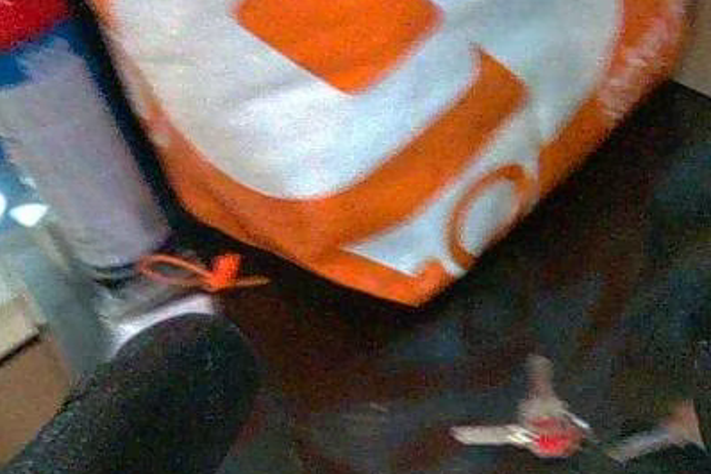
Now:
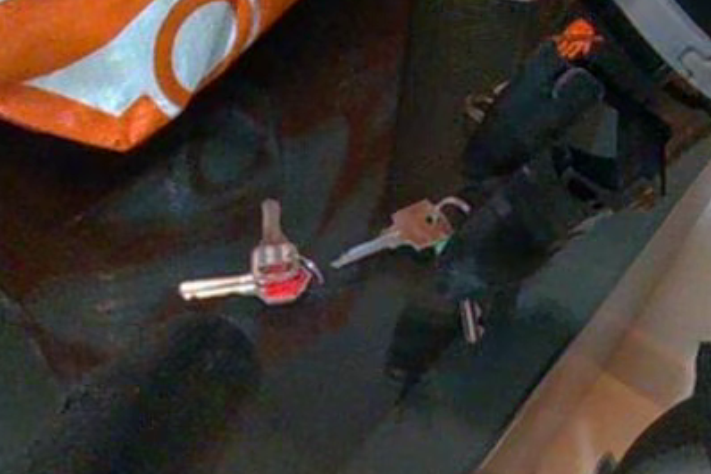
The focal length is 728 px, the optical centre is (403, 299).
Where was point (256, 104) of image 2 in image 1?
[527, 268]
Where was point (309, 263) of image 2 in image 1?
[580, 422]
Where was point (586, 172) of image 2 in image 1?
moved
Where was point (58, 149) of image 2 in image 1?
[355, 299]
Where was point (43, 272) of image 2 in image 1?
[337, 409]
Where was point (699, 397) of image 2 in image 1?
on the gripper
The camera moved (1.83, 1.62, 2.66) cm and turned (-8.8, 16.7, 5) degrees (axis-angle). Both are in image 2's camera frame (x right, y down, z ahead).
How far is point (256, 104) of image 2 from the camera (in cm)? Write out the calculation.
Match in image 1: (527, 268)
Lens distortion: small
Without the rotation = (527, 268) rotated by (8.8, -16.7, -5) degrees = (305, 153)
Disparity in x = 305 - 256 = 49 px
Pixels from centre = 305 - 403 = -98 px
Depth = (focal length * move right - pixels from centre * move ahead) / disparity = (728 * 1.83 - (-98) * 2.66) / 49 = (1332.24 - (-260.68)) / 49 = 1592.92 / 49 = 32.5 cm
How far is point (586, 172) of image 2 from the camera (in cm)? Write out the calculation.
Match in image 1: it moved, so can't triangulate
Estimated depth: about 19.5 cm
